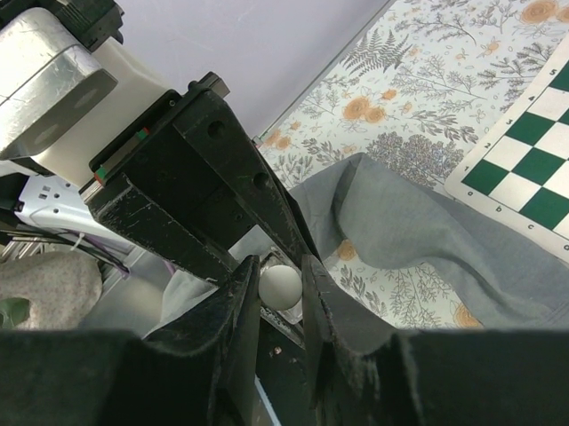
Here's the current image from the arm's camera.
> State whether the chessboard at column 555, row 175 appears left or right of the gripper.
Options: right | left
right
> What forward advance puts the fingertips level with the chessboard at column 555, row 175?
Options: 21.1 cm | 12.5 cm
21.1 cm
